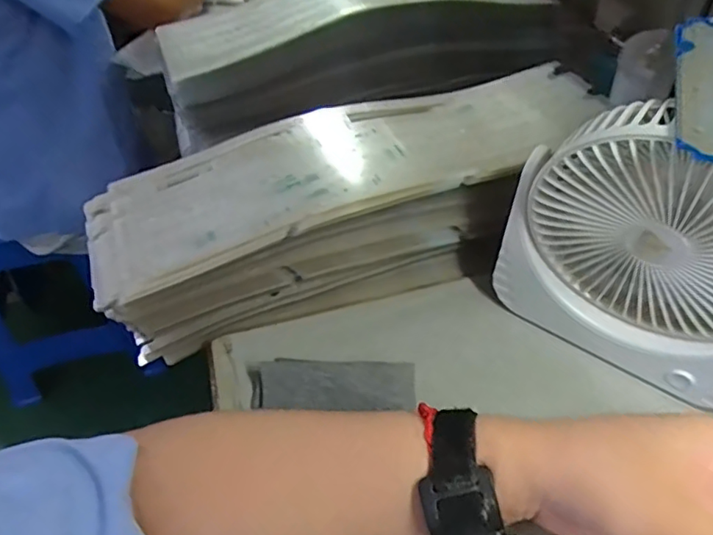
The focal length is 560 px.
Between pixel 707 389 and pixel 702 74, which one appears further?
pixel 707 389

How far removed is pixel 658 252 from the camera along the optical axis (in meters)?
0.35

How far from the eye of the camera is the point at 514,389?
1.377ft

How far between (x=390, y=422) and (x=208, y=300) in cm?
20.4

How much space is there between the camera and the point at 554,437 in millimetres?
264

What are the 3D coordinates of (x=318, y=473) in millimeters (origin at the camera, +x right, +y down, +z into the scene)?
(-20, 109, 296)

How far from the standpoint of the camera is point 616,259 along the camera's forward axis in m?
0.38

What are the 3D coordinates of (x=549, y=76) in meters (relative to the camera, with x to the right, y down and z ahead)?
(0.186, -0.184, 0.541)

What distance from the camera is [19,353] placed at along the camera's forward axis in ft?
4.51

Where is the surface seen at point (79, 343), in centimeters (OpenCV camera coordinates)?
(-66.5, 18.3, 135.0)

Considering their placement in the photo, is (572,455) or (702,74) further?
(702,74)

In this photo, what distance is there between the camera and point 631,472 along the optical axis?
0.25 meters

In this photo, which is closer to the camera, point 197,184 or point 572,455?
point 572,455

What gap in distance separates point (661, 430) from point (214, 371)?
1.023 feet

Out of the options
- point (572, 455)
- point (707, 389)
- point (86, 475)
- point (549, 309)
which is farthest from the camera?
point (549, 309)

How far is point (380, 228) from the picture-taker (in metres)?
0.46

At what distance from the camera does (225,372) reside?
1.450 feet

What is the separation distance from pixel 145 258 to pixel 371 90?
1.023 ft

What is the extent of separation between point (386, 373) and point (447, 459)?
0.475ft

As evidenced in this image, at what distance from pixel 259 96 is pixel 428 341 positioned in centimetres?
29.9

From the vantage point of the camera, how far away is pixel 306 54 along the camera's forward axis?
548 millimetres

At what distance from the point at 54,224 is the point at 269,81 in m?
0.81

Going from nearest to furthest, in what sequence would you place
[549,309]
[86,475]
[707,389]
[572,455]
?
[572,455] < [86,475] < [707,389] < [549,309]
